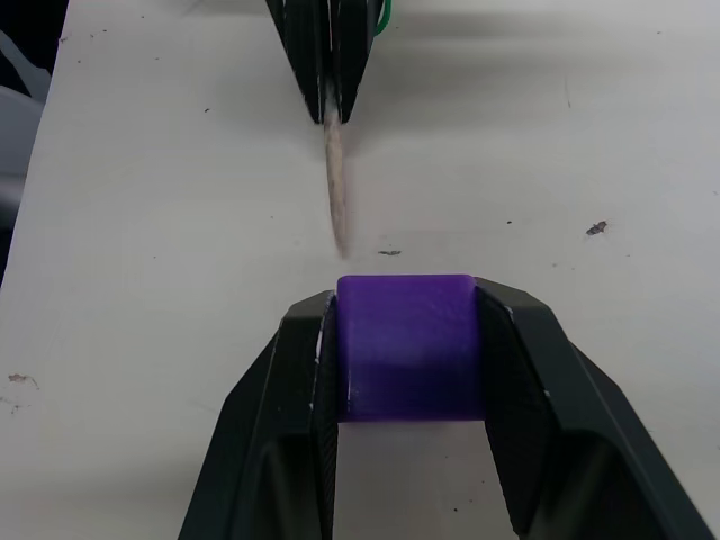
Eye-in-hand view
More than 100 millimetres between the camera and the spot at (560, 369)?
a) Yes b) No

b) No

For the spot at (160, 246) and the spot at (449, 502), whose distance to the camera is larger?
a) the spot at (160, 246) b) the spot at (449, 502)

a) the spot at (160, 246)

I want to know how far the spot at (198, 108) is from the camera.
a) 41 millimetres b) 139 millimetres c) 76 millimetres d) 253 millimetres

b) 139 millimetres

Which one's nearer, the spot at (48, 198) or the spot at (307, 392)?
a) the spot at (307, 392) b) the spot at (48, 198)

a) the spot at (307, 392)

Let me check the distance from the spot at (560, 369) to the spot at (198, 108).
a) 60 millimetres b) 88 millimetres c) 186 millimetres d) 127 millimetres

d) 127 millimetres

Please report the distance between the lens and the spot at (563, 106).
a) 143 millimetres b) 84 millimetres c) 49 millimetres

a) 143 millimetres

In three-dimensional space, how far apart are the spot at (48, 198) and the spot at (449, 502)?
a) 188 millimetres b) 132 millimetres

b) 132 millimetres

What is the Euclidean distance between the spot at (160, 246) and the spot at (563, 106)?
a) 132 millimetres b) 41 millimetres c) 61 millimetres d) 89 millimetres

a) 132 millimetres

